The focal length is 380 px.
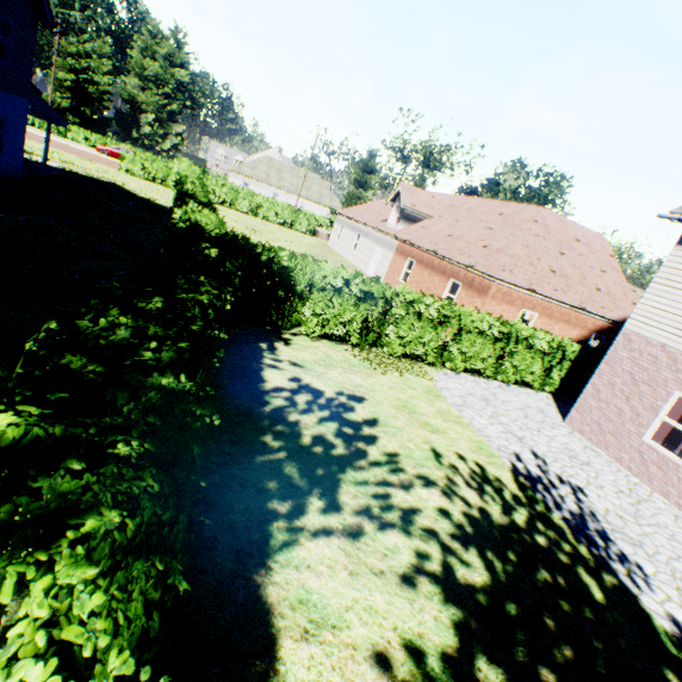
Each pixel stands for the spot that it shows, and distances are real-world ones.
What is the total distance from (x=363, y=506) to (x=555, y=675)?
2755mm

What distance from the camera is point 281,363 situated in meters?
9.31

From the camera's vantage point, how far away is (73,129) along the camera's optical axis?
44.6m

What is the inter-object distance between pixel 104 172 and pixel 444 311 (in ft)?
104

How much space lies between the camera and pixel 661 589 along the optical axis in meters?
6.68

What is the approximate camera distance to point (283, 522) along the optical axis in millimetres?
4974

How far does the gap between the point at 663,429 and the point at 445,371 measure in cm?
850

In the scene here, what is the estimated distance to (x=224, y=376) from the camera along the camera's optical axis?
7.75 m

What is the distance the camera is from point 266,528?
15.7ft

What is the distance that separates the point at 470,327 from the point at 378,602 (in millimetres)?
10066

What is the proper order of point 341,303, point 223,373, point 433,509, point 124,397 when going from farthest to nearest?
point 341,303, point 223,373, point 433,509, point 124,397

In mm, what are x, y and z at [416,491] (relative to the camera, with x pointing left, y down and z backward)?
(-1271, 2543, -6628)

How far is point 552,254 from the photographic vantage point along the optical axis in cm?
1999

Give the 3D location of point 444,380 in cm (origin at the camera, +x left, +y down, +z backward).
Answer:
(-331, 126, -1253)

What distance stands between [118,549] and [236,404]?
536 centimetres

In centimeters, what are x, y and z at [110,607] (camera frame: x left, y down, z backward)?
(101, 116, -168)

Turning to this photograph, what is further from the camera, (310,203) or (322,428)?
(310,203)

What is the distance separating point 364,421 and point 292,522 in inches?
134

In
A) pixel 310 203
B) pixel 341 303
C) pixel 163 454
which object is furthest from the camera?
pixel 310 203

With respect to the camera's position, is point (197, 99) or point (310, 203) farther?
point (197, 99)

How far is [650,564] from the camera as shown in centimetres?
725

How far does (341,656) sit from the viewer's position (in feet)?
12.5

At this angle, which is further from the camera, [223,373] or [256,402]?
[223,373]
